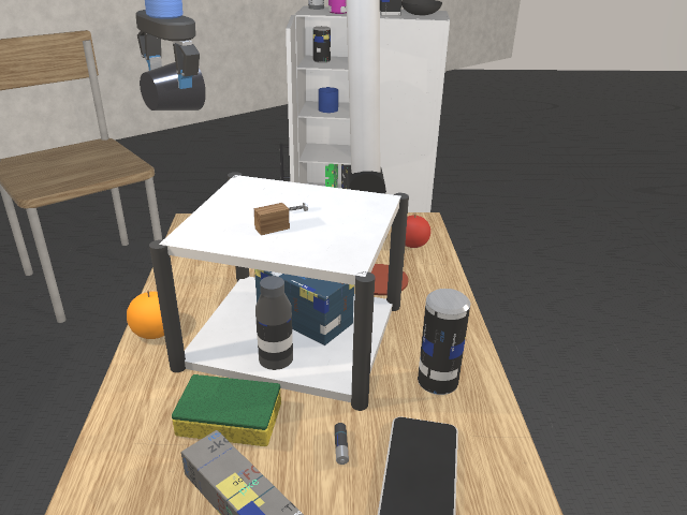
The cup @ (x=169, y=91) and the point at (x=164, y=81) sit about 1.7 cm from each other.
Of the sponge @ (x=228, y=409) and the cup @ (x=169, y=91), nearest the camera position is the sponge.
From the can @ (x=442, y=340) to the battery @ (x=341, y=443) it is 16.9 cm.
